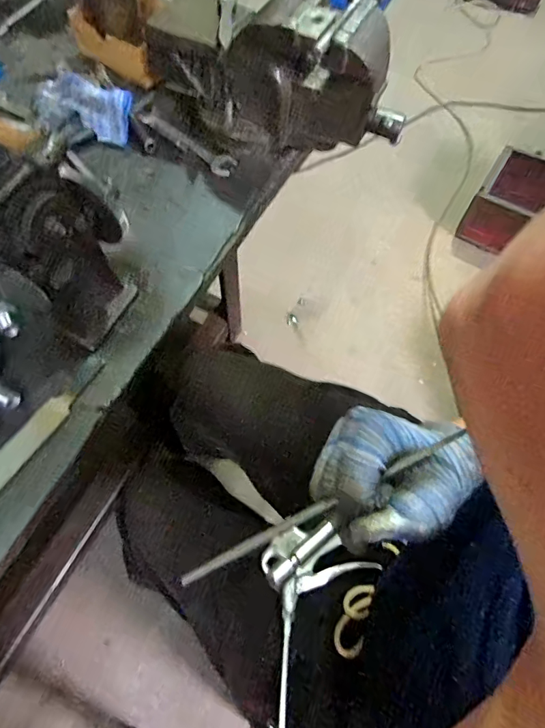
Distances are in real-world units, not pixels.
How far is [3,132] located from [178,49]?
0.791 feet

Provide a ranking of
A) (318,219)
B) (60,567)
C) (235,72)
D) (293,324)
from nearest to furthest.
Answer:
(235,72), (60,567), (293,324), (318,219)

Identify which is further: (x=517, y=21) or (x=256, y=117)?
(x=517, y=21)

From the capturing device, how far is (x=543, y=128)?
63.25 inches

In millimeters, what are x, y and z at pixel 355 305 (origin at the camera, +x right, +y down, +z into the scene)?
(222, -164, 1200)

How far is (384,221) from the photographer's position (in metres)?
1.310

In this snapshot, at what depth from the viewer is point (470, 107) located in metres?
1.584

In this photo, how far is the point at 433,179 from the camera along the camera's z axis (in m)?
1.541

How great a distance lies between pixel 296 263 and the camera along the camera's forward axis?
47.87 inches

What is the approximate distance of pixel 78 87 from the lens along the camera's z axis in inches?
20.83

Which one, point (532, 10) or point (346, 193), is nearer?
point (346, 193)

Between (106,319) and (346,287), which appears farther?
(346,287)

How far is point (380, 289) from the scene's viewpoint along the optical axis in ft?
4.034

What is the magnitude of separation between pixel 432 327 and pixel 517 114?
3.337 feet

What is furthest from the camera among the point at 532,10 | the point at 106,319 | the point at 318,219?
the point at 532,10

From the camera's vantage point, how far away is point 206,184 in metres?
0.532

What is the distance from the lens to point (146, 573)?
0.521m

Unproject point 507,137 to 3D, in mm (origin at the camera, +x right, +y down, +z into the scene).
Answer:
(862, -840, 1620)

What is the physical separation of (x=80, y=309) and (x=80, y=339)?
1.19 inches

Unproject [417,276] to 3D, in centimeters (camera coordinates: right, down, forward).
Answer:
(40.2, -25.1, 124.2)

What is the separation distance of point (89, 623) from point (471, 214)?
4.299 ft

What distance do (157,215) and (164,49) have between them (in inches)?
8.25

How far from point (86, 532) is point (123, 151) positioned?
2.058 ft
